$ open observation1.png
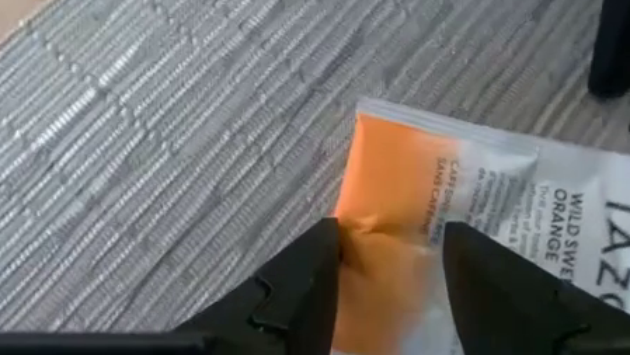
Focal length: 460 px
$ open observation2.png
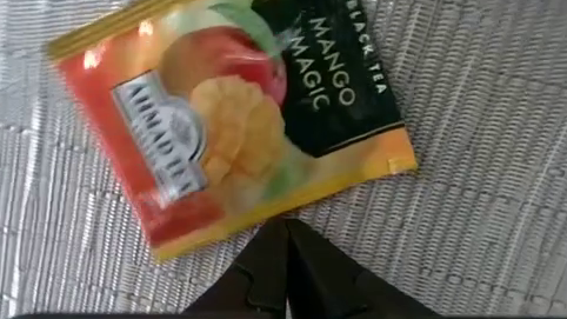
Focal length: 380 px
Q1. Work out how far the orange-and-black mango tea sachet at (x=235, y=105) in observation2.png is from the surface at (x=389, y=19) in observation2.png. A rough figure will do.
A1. around 2 inches

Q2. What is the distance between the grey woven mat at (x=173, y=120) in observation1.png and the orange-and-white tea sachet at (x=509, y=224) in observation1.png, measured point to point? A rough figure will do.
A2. around 3 inches

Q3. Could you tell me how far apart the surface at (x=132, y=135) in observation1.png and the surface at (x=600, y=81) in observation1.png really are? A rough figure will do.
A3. around 5 inches

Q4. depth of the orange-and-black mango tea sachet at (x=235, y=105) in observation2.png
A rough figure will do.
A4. around 4 inches

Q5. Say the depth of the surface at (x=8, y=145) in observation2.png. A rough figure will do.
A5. around 4 inches

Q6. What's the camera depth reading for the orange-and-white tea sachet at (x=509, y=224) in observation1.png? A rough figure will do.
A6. around 4 inches

